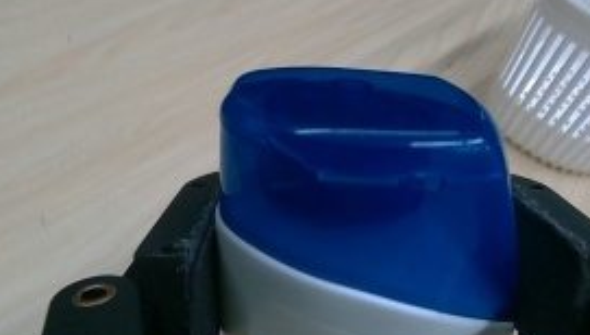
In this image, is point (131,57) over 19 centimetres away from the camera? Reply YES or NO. YES
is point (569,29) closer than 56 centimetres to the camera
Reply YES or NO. YES
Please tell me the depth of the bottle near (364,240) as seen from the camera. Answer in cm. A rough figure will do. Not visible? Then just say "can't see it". 7 centimetres
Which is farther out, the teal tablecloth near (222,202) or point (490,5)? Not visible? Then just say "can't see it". can't see it
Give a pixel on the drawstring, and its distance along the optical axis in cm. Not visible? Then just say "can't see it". can't see it
